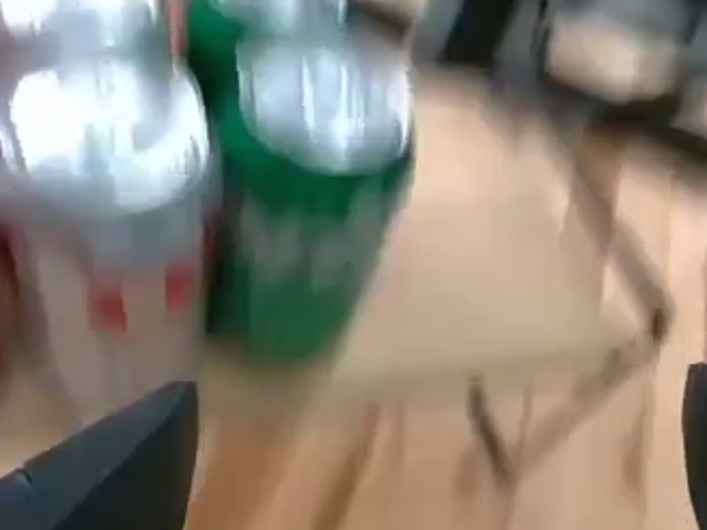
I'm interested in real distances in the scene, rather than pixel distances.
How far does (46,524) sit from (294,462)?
0.372m

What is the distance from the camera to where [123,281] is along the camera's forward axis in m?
0.188

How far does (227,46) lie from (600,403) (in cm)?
39.3

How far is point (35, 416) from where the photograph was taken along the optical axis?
0.252 meters

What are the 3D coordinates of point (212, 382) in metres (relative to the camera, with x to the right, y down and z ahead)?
(-0.058, 0.048, 0.281)

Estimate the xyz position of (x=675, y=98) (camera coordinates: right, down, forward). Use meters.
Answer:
(0.352, -0.182, 0.782)

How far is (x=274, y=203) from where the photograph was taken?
20.8cm

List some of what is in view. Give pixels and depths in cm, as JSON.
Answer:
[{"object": "cans", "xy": [87, 179], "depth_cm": 17.5}]

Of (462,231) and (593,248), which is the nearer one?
(462,231)

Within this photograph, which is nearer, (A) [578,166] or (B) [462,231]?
(B) [462,231]

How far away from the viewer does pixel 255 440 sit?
0.426m

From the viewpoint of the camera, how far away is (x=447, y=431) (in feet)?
1.521

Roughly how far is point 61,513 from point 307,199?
5.75 inches

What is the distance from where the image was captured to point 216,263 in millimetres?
236

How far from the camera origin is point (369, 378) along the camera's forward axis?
0.998 feet

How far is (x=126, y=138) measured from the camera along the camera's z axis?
7.39 inches

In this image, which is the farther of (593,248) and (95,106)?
(593,248)

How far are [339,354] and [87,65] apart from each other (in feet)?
0.528
